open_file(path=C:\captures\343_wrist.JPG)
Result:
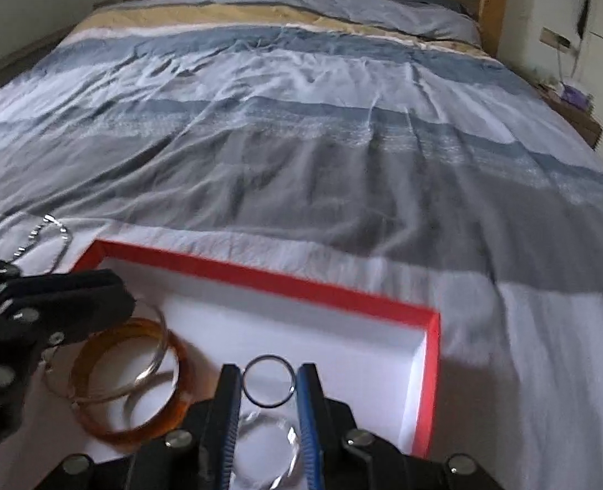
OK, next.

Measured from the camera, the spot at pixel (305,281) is 163 mm away.
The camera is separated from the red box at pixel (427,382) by 133 mm.
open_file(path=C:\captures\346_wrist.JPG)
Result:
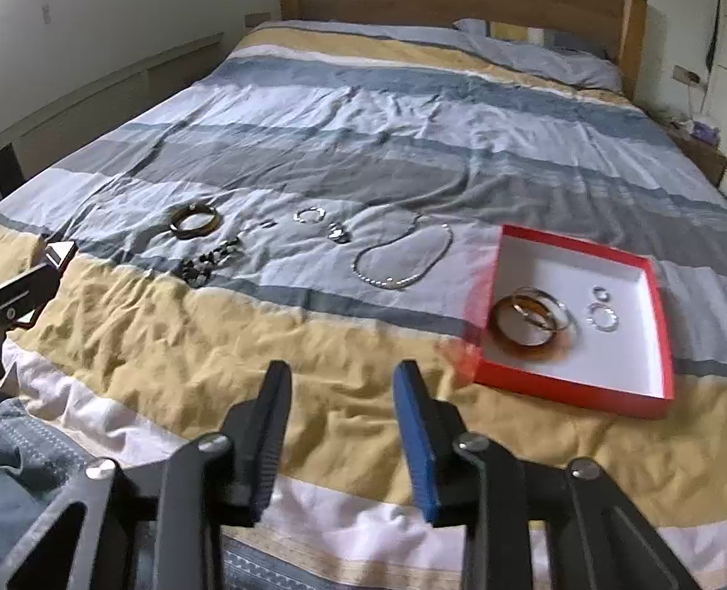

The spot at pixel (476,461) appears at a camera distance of 76 mm.
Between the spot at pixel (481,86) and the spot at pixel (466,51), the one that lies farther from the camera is the spot at pixel (466,51).
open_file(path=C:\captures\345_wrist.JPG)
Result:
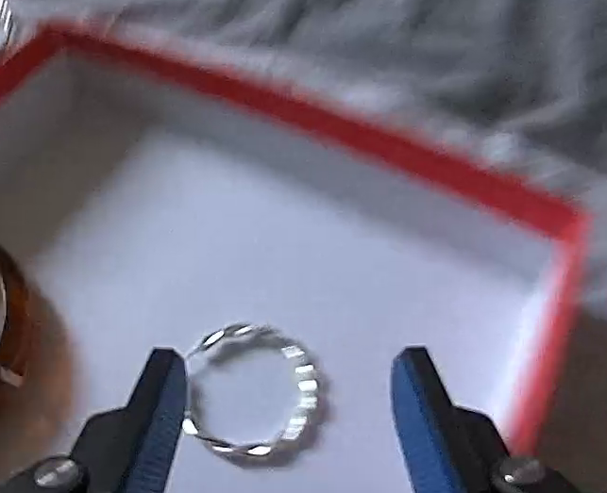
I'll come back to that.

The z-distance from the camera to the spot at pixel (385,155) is 172 mm.
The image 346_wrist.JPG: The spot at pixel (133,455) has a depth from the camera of 263 mm.
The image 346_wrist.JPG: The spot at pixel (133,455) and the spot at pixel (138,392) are 63 mm apart.
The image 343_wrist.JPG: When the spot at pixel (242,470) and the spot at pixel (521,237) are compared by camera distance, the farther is the spot at pixel (521,237).
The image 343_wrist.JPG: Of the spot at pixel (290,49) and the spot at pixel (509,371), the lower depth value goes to the spot at pixel (509,371).
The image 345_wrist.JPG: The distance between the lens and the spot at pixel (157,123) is 212 mm.
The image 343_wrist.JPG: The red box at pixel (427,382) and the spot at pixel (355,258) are 100 mm apart.
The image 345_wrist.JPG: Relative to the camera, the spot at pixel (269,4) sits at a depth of 269 mm.
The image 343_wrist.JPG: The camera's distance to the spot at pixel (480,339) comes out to 180 mm.
